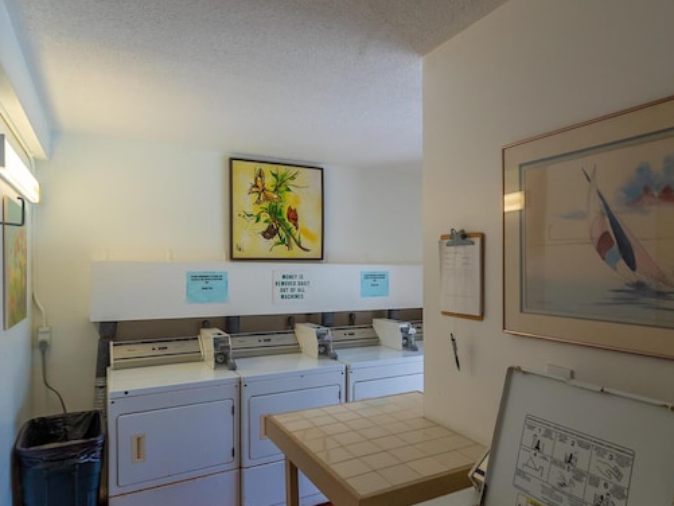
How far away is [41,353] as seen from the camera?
3.10m

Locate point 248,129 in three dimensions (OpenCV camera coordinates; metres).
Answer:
(-0.57, -0.80, 3.01)

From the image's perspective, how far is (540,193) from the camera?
1.39 metres

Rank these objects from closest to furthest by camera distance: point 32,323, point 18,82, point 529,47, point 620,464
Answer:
point 620,464 < point 529,47 < point 18,82 < point 32,323

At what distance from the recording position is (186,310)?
3220mm

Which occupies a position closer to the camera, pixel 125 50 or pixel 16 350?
pixel 125 50

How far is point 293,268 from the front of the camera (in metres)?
3.56

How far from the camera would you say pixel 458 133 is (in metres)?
1.76

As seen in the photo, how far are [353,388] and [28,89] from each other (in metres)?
2.43

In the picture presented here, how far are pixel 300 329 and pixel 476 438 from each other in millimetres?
2040

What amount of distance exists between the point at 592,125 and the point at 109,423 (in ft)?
8.64

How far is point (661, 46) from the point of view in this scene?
3.54ft

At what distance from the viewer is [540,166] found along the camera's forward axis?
139 centimetres

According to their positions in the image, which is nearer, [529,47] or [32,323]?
[529,47]

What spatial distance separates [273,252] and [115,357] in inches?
52.2

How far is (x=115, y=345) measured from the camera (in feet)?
10.1

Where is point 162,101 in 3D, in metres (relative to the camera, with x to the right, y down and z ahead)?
(-0.93, -0.81, 2.52)

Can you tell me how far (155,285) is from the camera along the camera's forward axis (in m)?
3.14

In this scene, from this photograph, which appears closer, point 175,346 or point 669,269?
point 669,269

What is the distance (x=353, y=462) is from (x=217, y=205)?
253cm

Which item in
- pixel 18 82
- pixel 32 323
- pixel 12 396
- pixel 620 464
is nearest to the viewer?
pixel 620 464

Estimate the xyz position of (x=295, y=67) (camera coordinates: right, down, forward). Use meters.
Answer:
(-0.18, -0.83, 2.06)

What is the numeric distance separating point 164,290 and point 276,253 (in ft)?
3.00
